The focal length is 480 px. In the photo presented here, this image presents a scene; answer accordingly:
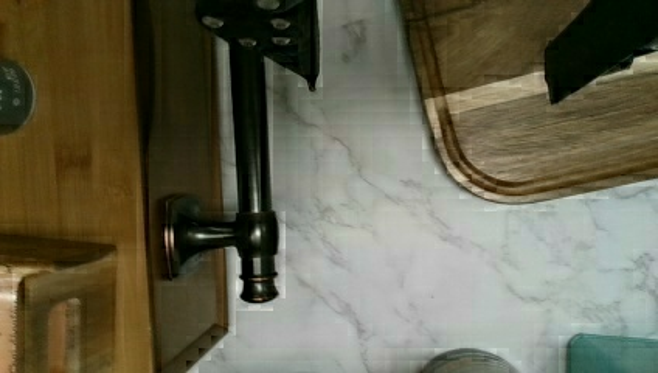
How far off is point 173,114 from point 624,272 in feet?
1.102

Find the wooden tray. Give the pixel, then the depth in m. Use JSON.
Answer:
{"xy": [543, 123], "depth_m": 0.341}

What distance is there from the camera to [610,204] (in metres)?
0.351

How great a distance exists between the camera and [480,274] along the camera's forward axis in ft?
1.197

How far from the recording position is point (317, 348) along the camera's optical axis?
38.2 cm

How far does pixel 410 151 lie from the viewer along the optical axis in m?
0.368

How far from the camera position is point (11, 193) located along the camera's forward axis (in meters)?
0.266

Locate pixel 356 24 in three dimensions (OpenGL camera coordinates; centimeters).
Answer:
(1.5, 12.1, -36.9)

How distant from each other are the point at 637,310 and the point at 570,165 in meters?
0.119

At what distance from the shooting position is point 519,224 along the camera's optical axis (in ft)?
1.180

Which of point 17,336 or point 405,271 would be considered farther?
point 405,271

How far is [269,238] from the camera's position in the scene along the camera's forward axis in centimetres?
29.9

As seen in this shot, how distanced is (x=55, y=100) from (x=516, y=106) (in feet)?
0.960

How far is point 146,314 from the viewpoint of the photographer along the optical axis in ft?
0.854

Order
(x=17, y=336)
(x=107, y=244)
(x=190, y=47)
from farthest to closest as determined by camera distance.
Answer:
(x=190, y=47) → (x=107, y=244) → (x=17, y=336)

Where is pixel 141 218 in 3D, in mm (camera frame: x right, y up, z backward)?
(-105, -20, -259)

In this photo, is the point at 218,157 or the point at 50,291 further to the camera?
the point at 218,157

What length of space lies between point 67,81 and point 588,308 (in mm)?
376
